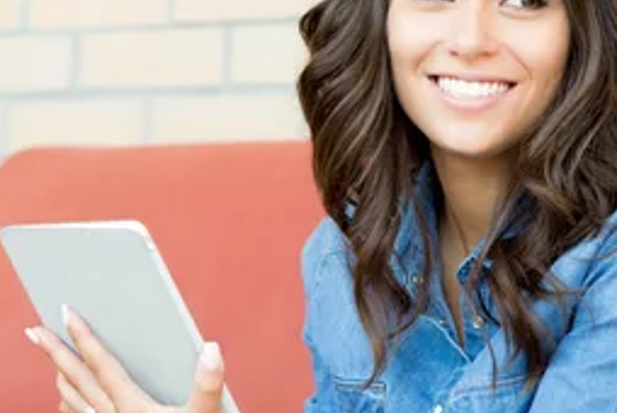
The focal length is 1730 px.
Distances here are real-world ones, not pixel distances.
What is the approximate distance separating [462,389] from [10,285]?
2.92 feet

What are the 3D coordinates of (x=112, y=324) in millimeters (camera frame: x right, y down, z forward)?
(-159, 95, 1411)

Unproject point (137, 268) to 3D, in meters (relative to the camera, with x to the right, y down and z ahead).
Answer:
(-0.13, 0.05, 1.33)

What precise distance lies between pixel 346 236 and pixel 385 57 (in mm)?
186

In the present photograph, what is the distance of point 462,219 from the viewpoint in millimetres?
1646

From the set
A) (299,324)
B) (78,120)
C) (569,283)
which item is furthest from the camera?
(78,120)

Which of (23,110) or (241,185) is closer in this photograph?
(241,185)

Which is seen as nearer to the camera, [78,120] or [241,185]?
[241,185]

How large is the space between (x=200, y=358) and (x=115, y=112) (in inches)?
52.6

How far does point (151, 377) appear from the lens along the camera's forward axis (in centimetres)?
142

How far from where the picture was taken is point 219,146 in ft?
7.09

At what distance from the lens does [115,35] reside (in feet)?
8.61

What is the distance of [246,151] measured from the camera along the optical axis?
6.97ft

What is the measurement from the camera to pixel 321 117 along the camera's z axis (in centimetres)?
169

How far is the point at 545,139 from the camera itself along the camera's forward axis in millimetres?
1496

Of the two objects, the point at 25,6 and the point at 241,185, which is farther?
the point at 25,6

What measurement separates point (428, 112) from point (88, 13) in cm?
120

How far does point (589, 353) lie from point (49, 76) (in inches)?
58.1

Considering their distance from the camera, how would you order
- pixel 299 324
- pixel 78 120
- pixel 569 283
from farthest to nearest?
pixel 78 120, pixel 299 324, pixel 569 283

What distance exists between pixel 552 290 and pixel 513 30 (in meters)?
0.23

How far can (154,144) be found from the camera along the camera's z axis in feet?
7.96

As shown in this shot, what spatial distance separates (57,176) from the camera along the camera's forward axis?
2266 mm

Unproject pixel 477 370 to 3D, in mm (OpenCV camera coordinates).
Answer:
(146, 141, 1504)
